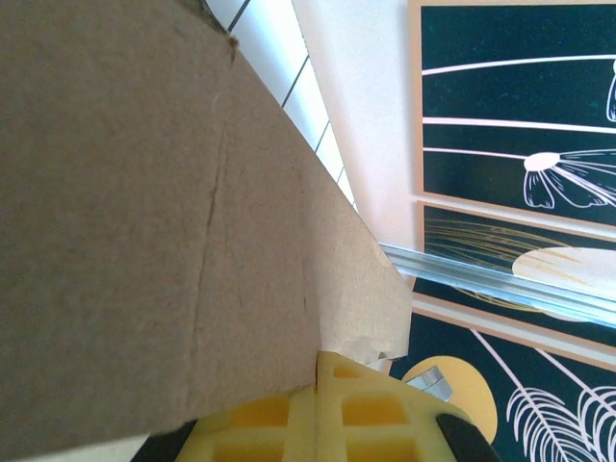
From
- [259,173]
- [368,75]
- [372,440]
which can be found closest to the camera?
[372,440]

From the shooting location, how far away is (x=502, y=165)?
0.46 metres

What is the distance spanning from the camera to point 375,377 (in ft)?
0.25

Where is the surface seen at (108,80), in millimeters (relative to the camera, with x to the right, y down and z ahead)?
(-27, -21, 52)

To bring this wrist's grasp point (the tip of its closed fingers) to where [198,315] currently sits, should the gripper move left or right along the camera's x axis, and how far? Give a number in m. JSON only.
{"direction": "left", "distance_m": 0.019}

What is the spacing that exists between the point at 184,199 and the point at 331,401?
0.04m

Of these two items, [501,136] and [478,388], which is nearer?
[501,136]

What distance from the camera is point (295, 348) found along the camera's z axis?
0.302 ft

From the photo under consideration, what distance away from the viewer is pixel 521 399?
68.7 centimetres

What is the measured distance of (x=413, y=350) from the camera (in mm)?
767

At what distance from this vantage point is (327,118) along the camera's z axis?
0.47 m

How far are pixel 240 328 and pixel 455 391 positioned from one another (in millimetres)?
766

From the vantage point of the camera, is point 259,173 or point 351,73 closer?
point 259,173

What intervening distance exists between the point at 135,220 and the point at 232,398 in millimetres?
37

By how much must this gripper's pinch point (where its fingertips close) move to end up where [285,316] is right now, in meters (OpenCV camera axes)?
(-0.006, -0.015, -0.005)

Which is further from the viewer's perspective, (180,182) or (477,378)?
(477,378)

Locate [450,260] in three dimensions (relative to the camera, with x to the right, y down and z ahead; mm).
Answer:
(299, 56, 783)

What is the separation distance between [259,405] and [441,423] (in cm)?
3.3

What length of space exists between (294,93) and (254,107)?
327mm

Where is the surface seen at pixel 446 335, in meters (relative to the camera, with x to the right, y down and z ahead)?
(0.282, 0.206, 0.764)

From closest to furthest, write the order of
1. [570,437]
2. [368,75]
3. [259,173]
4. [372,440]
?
[372,440] → [259,173] → [368,75] → [570,437]

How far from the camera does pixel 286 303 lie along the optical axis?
0.09 meters

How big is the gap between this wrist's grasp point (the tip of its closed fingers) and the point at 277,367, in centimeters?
1.4

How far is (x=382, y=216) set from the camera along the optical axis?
2.335 feet

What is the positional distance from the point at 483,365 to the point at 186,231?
796 mm

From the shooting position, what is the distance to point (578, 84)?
1.085 ft

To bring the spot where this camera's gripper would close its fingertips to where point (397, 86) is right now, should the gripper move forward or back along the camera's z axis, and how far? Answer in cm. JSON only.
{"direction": "forward", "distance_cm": 31.3}
